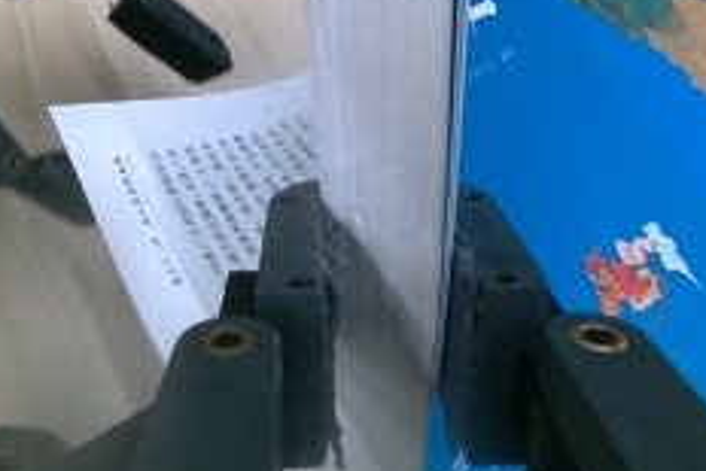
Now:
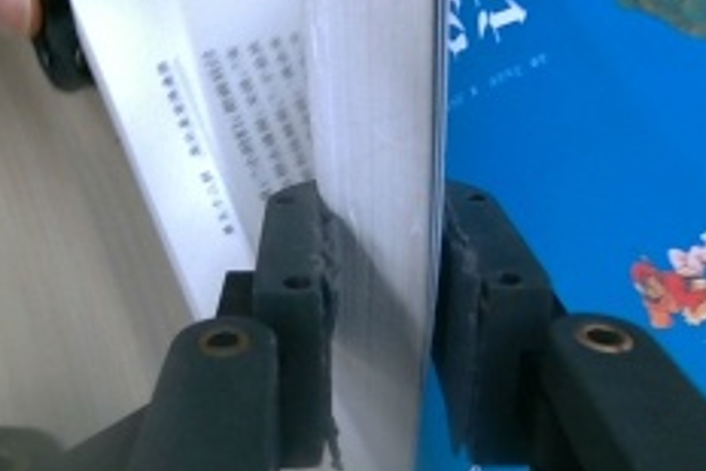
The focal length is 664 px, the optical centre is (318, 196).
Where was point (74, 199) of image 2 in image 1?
[17, 315]
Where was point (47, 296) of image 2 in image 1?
out of view
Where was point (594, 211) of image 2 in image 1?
hidden
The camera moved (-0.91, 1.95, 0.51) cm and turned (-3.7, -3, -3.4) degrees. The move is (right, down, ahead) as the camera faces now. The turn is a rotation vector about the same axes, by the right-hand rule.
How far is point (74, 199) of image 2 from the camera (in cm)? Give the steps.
Match in image 1: (17, 315)
Lens distortion: small
With the camera's turn undone = (17, 315) rotated by (3.7, 3, 3.4) degrees = (55, 253)
Shift in y = 253 - 199 = 54 px
Pixels from centre = 253 - 196 = 57 px
Depth = (focal length · move down - pixels from centre · move ahead) / shift = (664 · 1.95 - 57 · 0.51) / 54 = (1294.8 - 29.07) / 54 = 1265.73 / 54 = 23.4 cm
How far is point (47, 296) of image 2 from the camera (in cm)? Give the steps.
Match in image 1: out of view, so can't triangulate
Depth ≈ 21.7 cm
